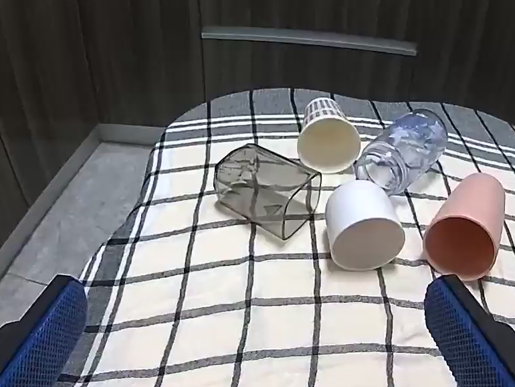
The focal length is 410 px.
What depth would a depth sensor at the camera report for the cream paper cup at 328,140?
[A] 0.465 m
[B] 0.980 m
[A]
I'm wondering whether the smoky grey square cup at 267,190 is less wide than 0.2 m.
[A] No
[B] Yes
[B]
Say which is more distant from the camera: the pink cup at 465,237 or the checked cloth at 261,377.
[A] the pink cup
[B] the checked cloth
[A]
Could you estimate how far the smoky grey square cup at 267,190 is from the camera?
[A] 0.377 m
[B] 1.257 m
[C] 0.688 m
[A]
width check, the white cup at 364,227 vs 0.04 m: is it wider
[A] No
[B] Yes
[B]
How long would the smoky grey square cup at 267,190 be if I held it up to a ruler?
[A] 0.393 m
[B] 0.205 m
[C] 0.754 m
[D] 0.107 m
[D]
